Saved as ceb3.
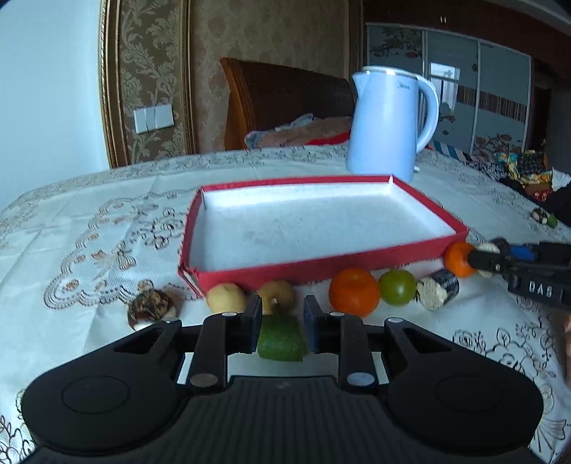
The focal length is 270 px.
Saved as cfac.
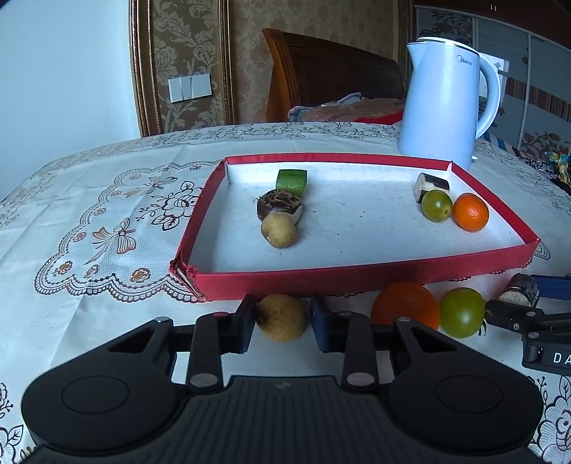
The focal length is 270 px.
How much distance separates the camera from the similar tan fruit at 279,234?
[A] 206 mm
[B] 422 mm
A
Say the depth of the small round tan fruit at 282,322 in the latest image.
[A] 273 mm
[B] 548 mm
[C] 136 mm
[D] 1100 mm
C
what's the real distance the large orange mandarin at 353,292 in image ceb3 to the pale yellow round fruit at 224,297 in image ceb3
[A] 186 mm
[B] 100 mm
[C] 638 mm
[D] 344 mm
B
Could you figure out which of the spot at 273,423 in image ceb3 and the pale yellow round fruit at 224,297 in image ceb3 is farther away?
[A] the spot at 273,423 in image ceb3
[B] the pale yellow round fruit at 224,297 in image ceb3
B
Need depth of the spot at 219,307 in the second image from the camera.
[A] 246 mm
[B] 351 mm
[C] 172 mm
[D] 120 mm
C
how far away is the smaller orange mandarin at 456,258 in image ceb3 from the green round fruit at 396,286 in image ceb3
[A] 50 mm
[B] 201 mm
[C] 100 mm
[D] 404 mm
C
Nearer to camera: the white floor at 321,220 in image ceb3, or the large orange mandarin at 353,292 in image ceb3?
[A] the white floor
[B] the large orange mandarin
B
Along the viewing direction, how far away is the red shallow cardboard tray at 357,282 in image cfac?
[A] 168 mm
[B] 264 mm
A
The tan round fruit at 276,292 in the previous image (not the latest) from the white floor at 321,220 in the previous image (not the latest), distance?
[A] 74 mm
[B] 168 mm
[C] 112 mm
B
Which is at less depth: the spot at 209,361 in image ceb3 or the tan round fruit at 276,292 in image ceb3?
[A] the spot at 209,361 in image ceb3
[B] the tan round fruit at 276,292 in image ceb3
A
